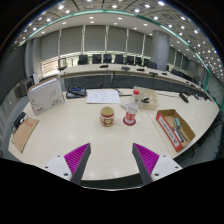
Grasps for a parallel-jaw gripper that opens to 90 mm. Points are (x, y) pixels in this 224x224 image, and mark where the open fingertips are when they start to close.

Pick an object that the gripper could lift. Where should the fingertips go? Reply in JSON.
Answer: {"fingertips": [[129, 95], [141, 96]]}

